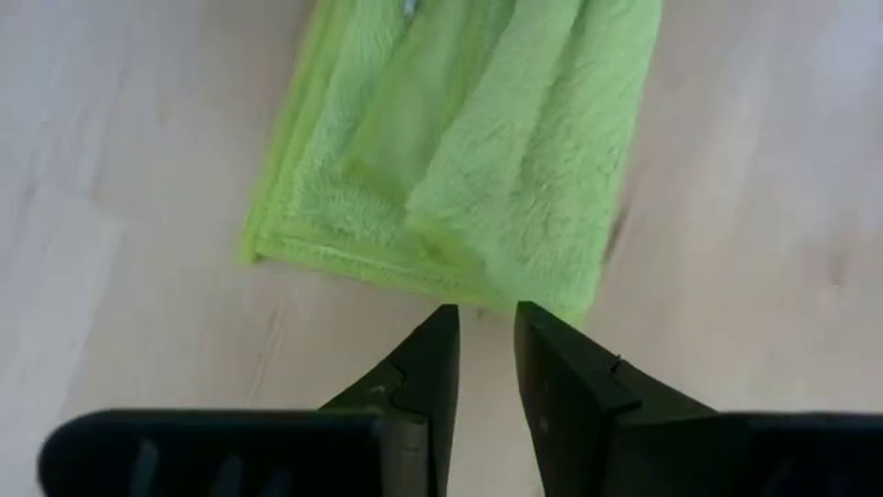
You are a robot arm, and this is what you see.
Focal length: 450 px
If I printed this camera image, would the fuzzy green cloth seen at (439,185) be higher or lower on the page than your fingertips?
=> higher
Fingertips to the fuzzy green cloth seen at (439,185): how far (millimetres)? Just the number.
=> 39
